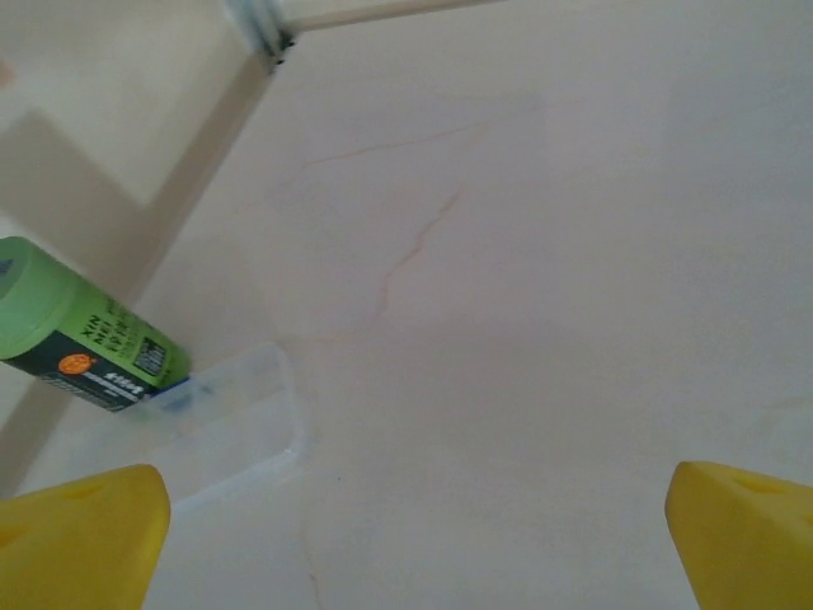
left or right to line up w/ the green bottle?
left
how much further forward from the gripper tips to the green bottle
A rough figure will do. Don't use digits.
five inches
